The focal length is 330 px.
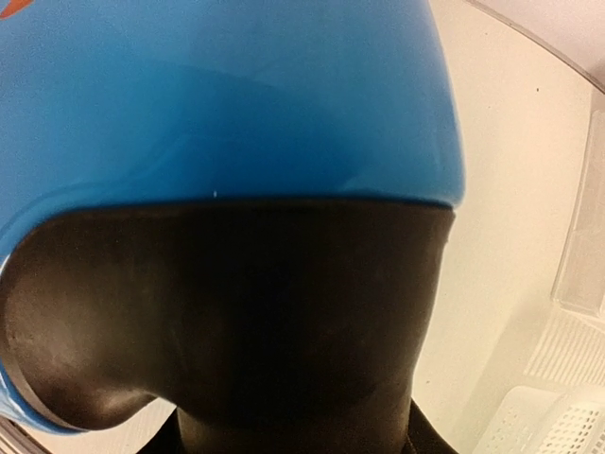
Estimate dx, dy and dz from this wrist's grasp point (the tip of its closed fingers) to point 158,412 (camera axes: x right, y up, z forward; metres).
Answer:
(-0.134, -0.130, 0.171)

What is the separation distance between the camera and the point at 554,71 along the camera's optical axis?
259 millimetres

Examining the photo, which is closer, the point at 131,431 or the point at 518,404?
the point at 518,404

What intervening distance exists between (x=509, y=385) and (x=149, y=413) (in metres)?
0.36

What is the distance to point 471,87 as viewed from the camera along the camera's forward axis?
10.39 inches

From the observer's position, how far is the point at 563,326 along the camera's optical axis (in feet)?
0.81

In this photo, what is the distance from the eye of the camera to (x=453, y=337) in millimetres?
255

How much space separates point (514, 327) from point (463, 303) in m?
0.07

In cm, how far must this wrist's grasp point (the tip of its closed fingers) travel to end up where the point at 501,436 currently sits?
25.5

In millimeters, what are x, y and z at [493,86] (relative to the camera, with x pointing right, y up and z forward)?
(198, 141, 263)

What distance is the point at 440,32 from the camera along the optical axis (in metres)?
0.27

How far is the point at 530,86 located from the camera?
0.854 ft

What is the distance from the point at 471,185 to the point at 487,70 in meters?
0.13

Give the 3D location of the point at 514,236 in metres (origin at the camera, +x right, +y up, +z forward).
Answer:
(0.203, -0.009, 0.255)

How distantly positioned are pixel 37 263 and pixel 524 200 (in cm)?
34.0

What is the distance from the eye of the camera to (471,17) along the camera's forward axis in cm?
26.7

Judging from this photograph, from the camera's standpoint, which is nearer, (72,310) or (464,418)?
(72,310)

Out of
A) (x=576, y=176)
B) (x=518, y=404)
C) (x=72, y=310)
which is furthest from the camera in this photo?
(x=576, y=176)

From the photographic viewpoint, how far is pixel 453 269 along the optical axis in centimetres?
25.8

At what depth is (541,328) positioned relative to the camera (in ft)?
0.82

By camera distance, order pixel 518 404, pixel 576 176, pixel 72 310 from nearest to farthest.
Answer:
pixel 72 310
pixel 518 404
pixel 576 176

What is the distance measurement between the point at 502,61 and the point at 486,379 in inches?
12.68

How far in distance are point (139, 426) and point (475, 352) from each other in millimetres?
337

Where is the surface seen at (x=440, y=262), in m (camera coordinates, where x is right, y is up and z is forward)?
(0.124, -0.030, 0.258)

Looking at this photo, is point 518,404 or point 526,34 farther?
point 526,34

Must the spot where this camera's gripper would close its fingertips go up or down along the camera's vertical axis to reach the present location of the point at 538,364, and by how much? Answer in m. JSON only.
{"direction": "down", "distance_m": 0.087}

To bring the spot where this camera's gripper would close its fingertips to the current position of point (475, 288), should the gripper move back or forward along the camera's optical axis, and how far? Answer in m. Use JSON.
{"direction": "forward", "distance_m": 0.162}
